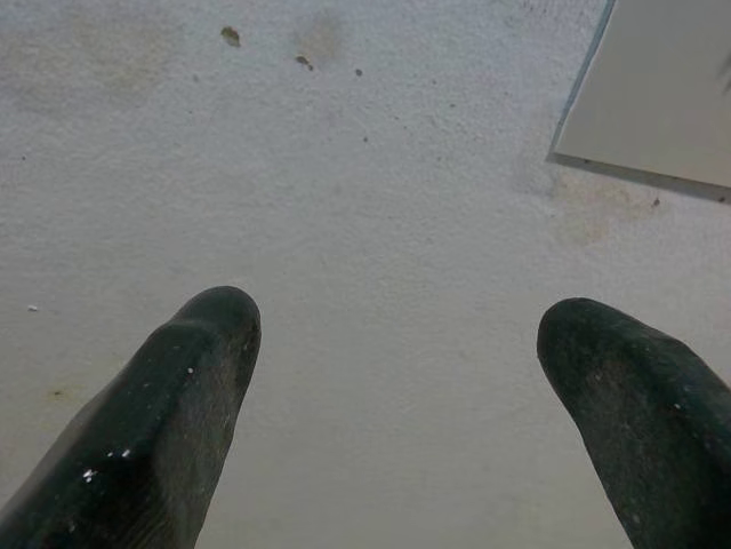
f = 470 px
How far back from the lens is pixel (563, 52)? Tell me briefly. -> I'd estimate 9 inches.
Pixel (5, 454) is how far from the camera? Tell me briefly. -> The camera is 11 inches from pixel (5, 454).
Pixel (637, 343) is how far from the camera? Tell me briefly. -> It's 3 inches away.
